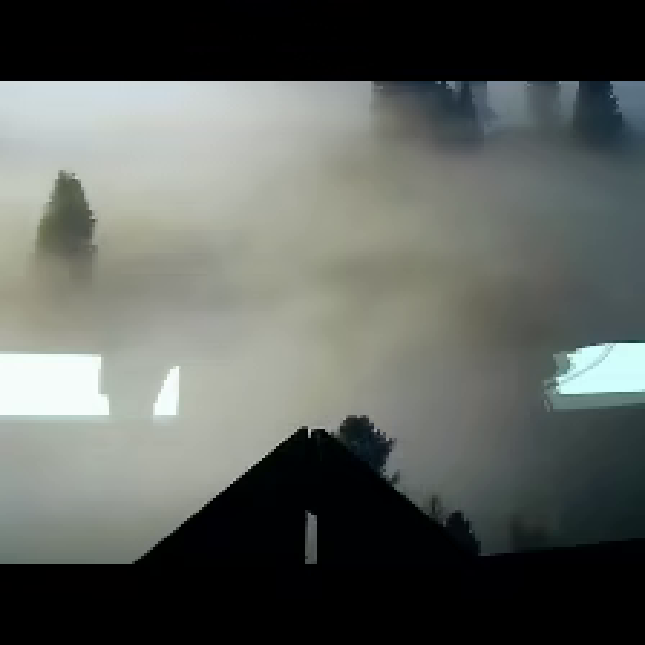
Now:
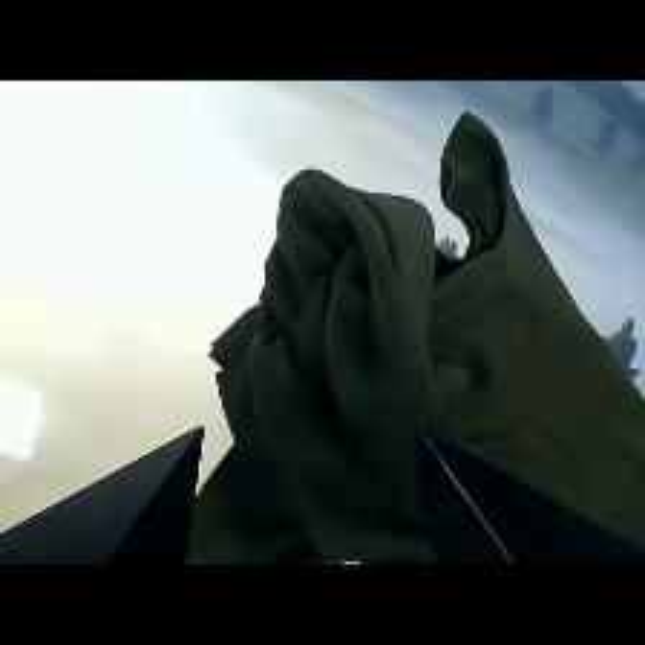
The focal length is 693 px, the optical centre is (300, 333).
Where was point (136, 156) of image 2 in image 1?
out of view
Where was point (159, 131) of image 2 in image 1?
out of view
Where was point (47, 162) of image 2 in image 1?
out of view
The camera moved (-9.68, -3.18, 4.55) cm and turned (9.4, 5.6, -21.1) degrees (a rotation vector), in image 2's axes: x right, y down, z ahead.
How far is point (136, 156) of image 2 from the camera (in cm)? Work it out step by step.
In image 1: out of view, so can't triangulate
Estimated depth ≈ 35.5 cm
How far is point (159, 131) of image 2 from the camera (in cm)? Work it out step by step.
In image 1: out of view, so can't triangulate
Estimated depth ≈ 35.9 cm
